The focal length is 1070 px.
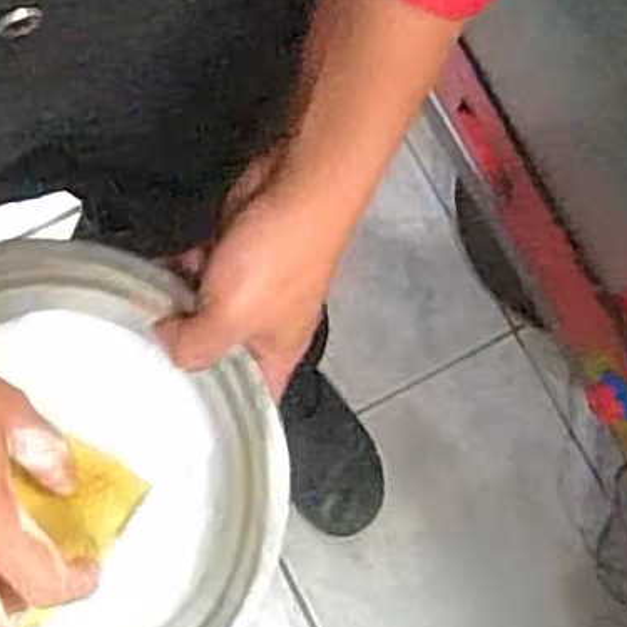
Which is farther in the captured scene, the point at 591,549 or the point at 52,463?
the point at 591,549

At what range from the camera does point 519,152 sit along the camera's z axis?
3.705 feet

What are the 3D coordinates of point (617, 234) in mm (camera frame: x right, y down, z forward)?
(292, -76, 1042)

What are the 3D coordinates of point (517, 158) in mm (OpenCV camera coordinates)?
(215, -164, 1133)

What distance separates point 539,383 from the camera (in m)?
1.412

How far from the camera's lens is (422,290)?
4.965 feet

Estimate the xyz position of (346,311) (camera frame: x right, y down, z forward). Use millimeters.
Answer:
(48, -3, 1571)

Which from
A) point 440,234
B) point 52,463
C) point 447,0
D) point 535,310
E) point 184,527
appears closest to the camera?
point 447,0

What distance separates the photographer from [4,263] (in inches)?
20.22

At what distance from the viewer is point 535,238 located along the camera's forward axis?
3.745ft

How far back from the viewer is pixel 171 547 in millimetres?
578

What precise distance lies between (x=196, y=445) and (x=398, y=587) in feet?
3.054

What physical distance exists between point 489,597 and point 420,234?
0.492 meters

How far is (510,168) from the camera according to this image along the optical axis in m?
1.147

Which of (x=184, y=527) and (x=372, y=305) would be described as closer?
(x=184, y=527)

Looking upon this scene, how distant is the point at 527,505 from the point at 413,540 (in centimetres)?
16.3

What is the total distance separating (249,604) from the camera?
0.495 metres

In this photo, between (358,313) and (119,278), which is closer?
(119,278)

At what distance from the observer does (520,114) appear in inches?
43.69

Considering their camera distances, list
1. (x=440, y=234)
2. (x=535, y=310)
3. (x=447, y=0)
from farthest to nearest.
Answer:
1. (x=440, y=234)
2. (x=535, y=310)
3. (x=447, y=0)

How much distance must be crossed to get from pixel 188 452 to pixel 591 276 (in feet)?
2.043

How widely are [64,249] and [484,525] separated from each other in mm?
1027

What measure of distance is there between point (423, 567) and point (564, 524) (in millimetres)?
198
